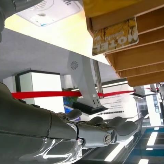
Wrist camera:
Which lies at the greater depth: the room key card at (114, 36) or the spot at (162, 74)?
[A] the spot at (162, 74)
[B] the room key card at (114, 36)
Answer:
[A]
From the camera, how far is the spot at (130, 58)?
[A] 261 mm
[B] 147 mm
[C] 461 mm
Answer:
[A]
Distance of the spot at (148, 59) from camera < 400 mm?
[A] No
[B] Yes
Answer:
[B]
